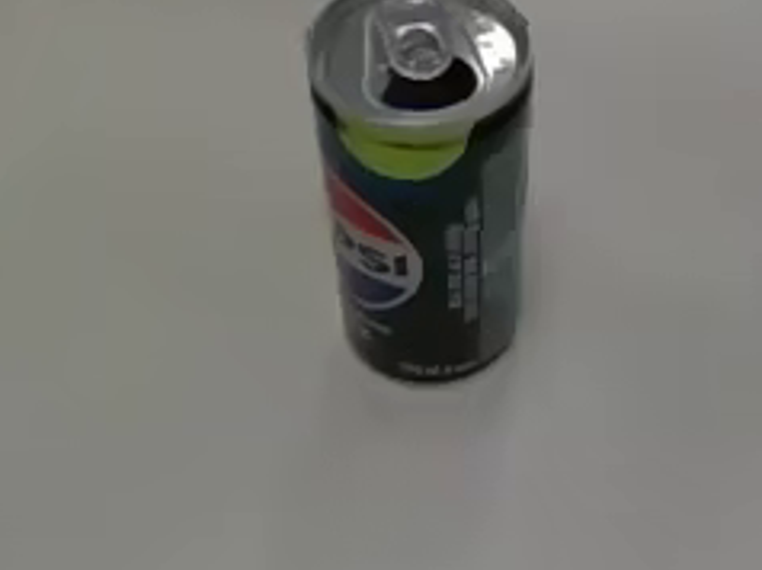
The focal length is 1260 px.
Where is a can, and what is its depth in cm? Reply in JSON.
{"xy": [417, 110], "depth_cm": 28.2}
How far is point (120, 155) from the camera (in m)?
0.41
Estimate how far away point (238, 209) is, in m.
0.40
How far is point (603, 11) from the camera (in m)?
0.44
